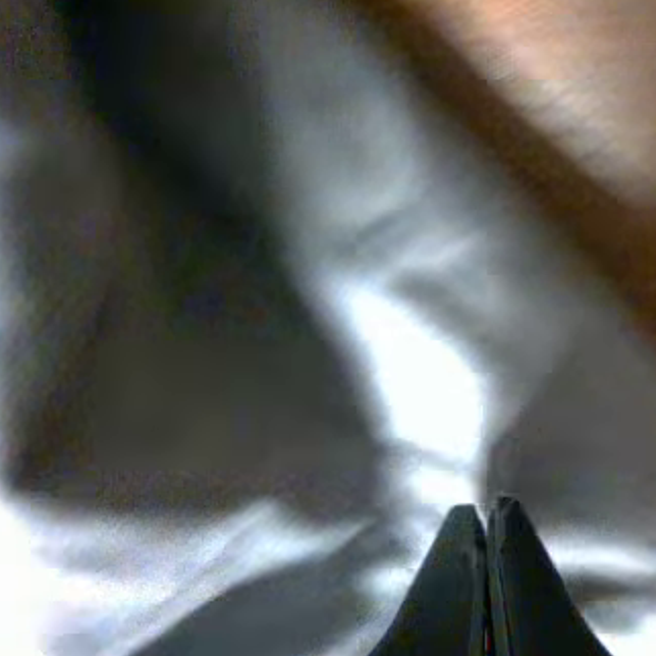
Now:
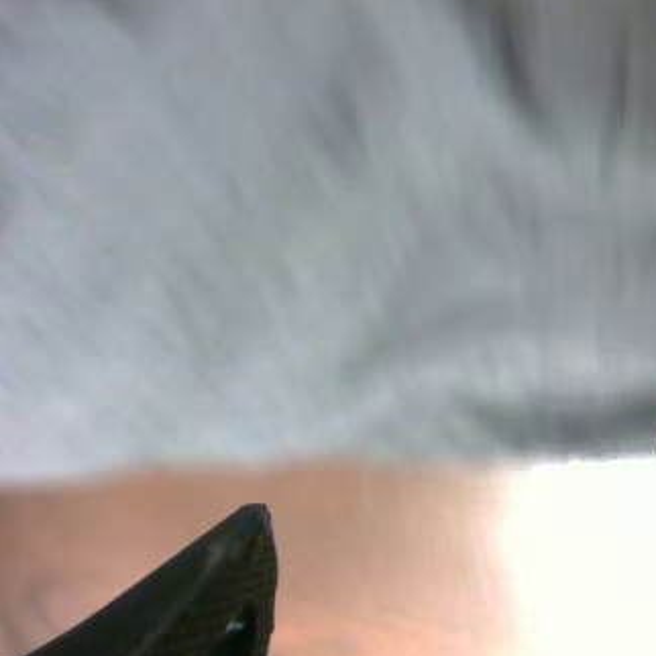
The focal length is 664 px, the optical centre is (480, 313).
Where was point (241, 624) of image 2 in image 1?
on the gripper
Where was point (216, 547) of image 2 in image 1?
on the gripper
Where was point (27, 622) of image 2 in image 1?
out of view
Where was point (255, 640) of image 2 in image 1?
on the gripper
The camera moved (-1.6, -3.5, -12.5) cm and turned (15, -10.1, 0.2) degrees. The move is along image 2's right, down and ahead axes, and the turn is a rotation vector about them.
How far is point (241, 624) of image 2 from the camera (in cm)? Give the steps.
Same point in image 1: it moves with the camera, so can't triangulate
Depth ≈ 8.3 cm
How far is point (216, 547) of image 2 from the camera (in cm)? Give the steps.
Same point in image 1: it moves with the camera, so can't triangulate
Depth ≈ 7.7 cm
